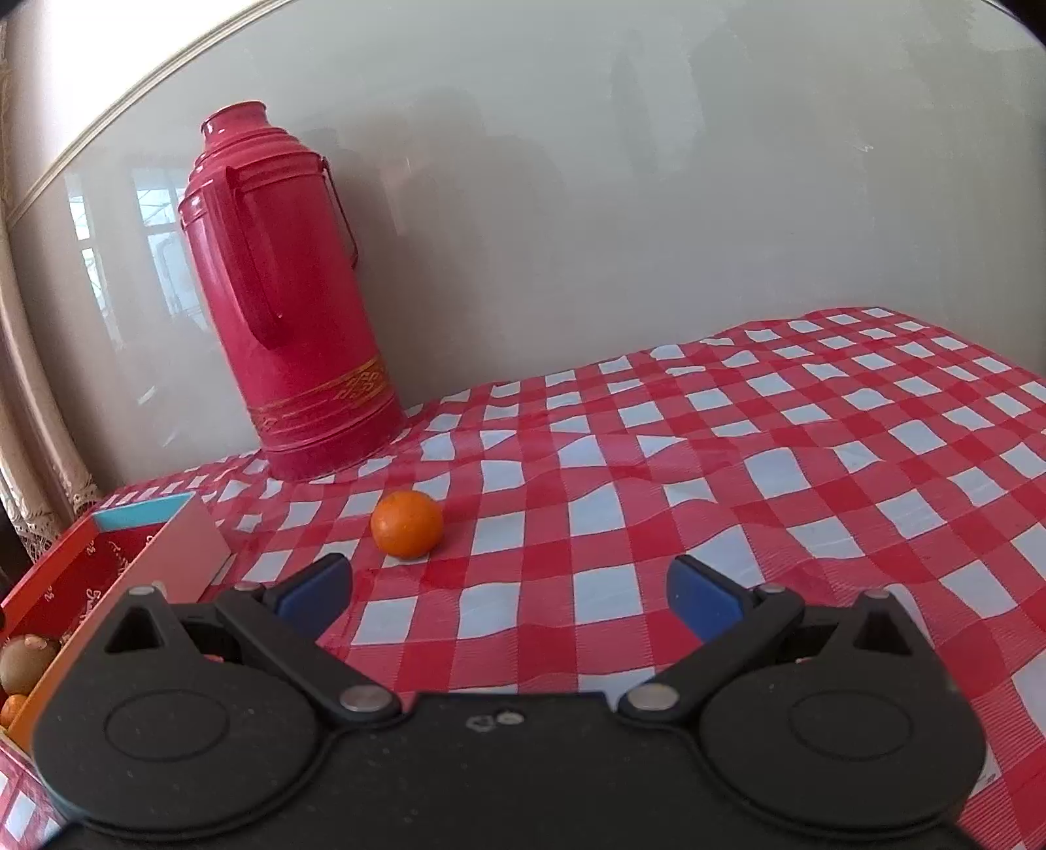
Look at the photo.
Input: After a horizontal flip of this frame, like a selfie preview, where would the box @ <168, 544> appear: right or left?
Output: right
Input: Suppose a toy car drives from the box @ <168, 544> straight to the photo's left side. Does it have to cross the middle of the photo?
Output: no
